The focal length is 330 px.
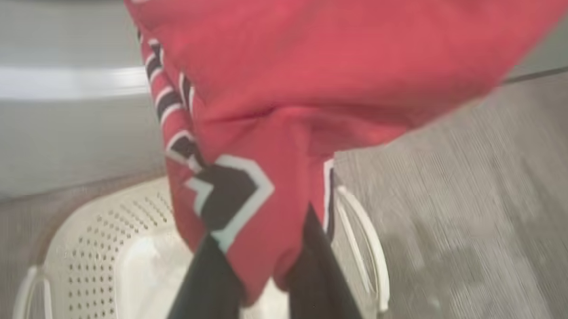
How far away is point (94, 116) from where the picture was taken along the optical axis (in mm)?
272

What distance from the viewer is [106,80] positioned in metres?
0.25

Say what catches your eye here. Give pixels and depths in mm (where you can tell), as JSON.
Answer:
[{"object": "basket", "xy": [91, 270]}, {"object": "blurred wooden floor", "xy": [520, 196], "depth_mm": 583}, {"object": "clothes", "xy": [329, 41]}]

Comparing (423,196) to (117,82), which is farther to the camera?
(423,196)

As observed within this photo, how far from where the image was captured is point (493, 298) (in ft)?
1.66

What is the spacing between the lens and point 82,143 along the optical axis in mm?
310

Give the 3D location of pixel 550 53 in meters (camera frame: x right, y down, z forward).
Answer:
(0.417, -0.166, 0.511)

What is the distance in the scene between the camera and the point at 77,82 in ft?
0.79

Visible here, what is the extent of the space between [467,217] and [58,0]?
597 mm

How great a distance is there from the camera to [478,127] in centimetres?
62.1

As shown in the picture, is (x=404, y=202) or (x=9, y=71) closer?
(x=9, y=71)

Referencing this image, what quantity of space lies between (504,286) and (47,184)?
65.6 cm

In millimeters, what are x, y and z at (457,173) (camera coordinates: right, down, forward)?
(298, 23, 577)

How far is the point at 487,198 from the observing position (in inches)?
22.38

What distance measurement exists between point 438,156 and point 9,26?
1.937 ft

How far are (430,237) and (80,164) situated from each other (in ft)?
1.63

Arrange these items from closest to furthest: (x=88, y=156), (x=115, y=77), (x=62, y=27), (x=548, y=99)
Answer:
(x=62, y=27), (x=115, y=77), (x=88, y=156), (x=548, y=99)

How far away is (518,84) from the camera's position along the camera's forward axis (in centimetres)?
67.5
